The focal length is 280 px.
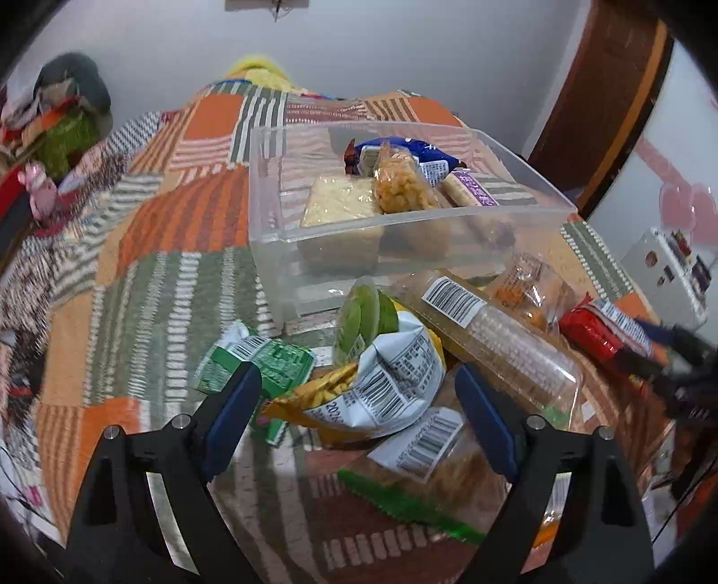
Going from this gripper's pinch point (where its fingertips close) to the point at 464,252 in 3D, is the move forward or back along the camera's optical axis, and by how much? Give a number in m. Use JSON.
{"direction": "forward", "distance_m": 0.049}

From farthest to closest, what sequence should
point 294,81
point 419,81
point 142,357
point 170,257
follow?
point 419,81, point 294,81, point 170,257, point 142,357

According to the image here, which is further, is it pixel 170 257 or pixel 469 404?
pixel 170 257

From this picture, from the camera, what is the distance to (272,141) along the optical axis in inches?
8.25

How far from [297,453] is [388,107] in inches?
28.69

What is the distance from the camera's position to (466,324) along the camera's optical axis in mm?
133

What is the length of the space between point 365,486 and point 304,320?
11.0 centimetres

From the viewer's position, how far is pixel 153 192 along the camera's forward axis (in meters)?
0.337

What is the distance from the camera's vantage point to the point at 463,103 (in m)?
1.443

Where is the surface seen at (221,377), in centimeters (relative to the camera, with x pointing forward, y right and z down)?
(13.6, -7.8, 4.9)

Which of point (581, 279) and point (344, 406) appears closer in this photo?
point (344, 406)

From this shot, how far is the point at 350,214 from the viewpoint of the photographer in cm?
18.3

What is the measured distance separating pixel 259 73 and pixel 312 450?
867mm

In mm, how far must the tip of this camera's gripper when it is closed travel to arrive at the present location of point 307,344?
49

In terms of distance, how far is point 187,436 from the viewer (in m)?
0.059

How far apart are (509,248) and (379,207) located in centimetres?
11.0

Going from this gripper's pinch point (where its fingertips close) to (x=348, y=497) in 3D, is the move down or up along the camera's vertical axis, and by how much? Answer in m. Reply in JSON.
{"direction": "down", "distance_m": 0.068}

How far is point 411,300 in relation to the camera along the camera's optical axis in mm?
157

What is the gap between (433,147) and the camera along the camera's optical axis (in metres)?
0.221

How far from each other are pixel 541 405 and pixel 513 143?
2436 millimetres

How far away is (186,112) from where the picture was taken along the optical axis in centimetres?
44.6

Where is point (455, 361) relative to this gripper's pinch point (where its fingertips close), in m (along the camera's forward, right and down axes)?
(0.010, 0.052, 0.004)

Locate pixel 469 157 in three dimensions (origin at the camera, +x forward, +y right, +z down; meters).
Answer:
(0.291, 0.134, -0.162)

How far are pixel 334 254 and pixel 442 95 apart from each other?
1.825m

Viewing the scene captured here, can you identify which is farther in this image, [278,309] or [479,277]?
[479,277]

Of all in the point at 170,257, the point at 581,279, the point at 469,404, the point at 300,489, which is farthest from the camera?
the point at 581,279

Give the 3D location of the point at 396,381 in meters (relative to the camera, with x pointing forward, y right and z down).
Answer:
(0.100, 0.014, 0.034)
